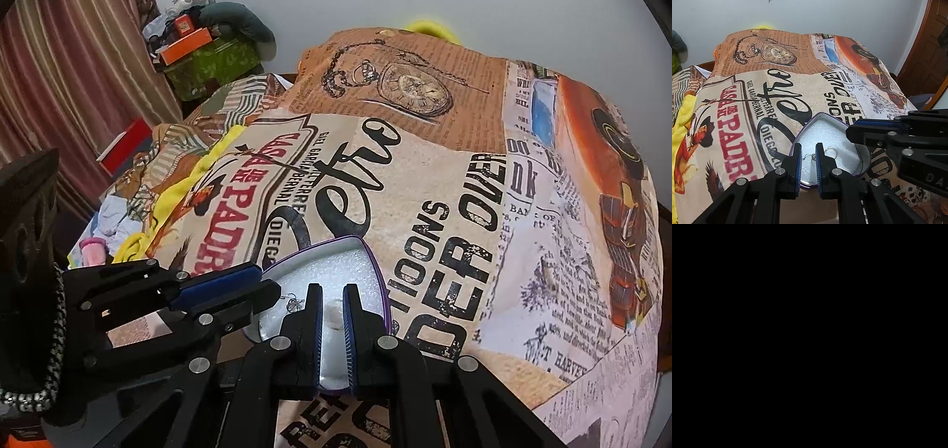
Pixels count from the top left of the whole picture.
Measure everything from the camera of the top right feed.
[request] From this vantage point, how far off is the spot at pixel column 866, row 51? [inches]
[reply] 22.8in.
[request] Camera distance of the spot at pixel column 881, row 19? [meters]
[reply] 1.069m.
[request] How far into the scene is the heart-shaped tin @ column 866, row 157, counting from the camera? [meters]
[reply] 0.141m.
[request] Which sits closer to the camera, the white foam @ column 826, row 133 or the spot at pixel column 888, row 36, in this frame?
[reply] The white foam @ column 826, row 133.
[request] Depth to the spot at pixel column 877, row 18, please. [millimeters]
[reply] 1047mm.
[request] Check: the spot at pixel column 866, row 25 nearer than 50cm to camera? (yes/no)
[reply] No.
